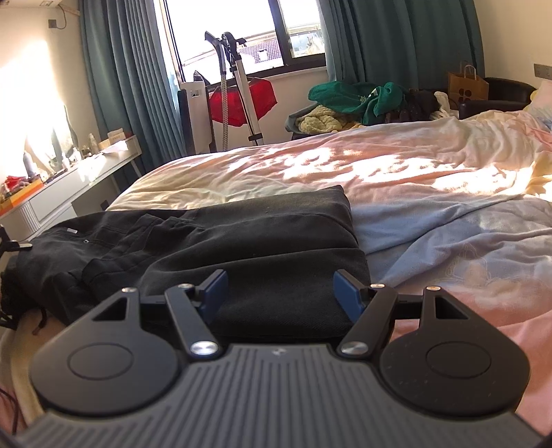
I need to know if the surface at (x=124, y=168) is closer than 3.8 m to the camera.
Yes.
I need to know if the surface at (x=315, y=132) is closer than 0.9 m to the camera.
No.
I need to know if the surface at (x=166, y=72) is closer than 3 m to the camera.
Yes.
I need to know if the surface at (x=201, y=36) is closer than 0.7 m to the camera.
No.
I need to know if the surface at (x=499, y=252) is closer than 0.5 m to the camera.
Yes.
